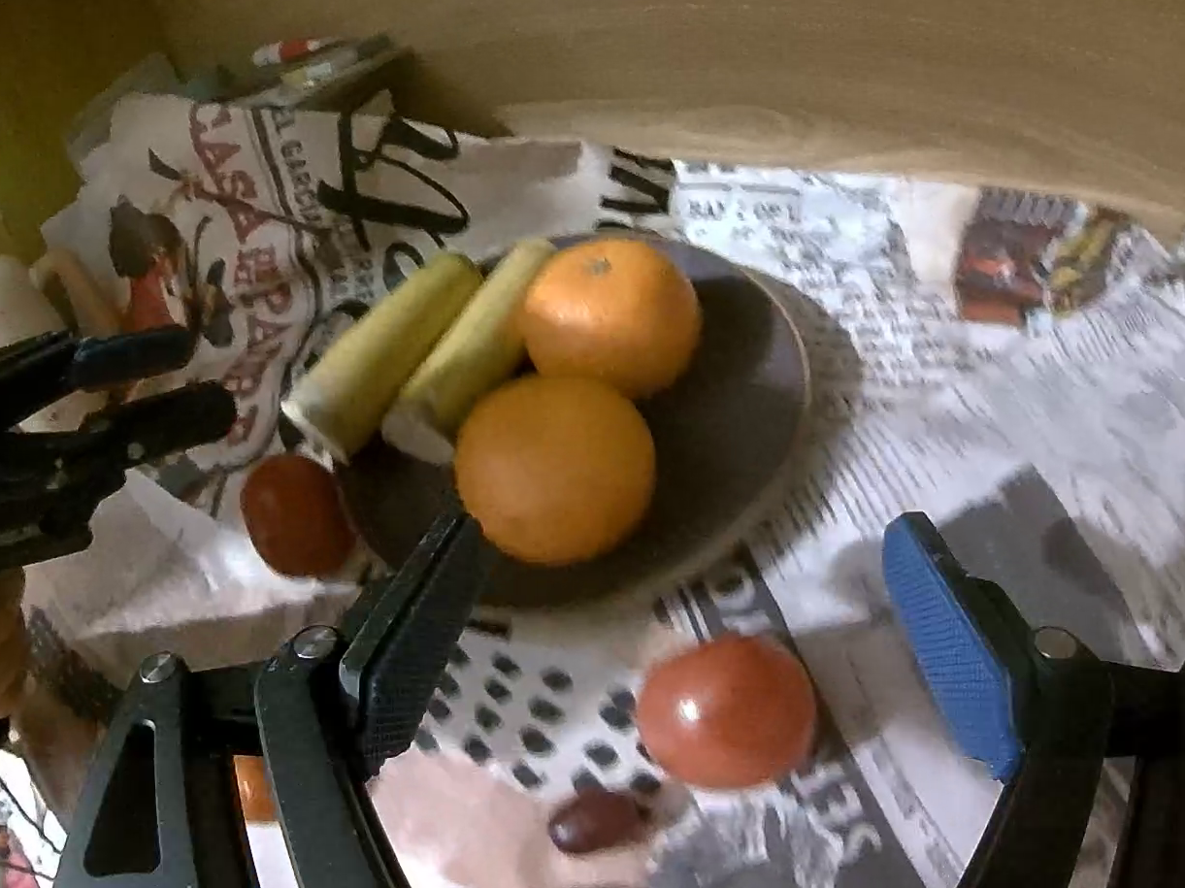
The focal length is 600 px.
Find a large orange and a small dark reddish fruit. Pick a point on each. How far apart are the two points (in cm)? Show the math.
Large orange: pixel (608, 310), depth ≈ 20.4 cm
Small dark reddish fruit: pixel (598, 818), depth ≈ 12.5 cm
Offset across the image ≈ 14.0 cm
Depth offset = 20.4 − 12.5 = 7.9 cm
Straight-line distance = √(offset across the image² + depth offset²) = √(14.0² + 7.9²) = 16.1 cm
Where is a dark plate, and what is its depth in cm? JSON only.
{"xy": [727, 428], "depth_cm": 22.2}
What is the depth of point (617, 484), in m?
0.169
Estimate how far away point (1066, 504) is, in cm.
18.6
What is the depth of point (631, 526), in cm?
17.6
